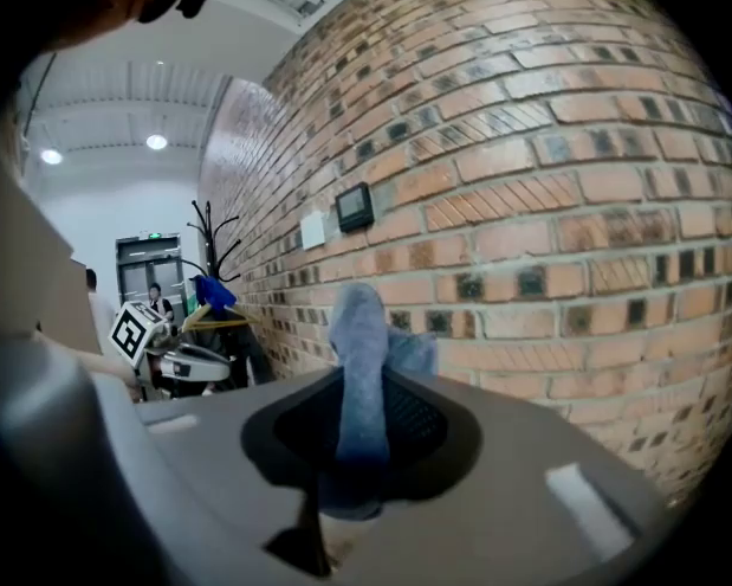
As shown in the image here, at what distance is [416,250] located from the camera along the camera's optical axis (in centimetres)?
31.5

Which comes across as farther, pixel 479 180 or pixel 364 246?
pixel 364 246

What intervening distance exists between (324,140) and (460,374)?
0.66 metres

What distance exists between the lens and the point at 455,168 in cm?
23.6

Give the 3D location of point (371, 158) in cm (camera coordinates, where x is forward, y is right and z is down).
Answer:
(32.3, 1.4, -28.7)

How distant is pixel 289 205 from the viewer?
556 millimetres

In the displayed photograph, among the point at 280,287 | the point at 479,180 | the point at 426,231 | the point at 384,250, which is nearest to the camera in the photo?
the point at 479,180

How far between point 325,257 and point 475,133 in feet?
1.41

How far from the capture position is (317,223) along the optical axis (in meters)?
0.47

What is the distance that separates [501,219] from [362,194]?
0.890ft

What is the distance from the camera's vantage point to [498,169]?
19.8 centimetres

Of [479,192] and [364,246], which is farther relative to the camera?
[364,246]

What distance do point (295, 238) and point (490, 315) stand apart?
1.912 ft

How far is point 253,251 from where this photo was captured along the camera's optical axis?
0.87 metres

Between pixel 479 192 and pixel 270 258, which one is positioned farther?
pixel 270 258

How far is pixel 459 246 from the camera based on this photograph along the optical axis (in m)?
0.27

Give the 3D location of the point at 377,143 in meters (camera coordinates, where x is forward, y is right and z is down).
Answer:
(0.305, 0.026, -0.312)

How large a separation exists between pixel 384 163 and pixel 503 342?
39.6cm

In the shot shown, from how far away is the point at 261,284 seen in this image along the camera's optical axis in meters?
0.85

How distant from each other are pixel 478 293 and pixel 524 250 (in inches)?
3.79

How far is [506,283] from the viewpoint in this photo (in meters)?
0.23

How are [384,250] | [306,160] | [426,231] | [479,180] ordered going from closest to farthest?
[479,180] < [426,231] < [384,250] < [306,160]

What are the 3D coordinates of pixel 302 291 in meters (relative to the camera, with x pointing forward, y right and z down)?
(0.594, -0.220, -0.003)
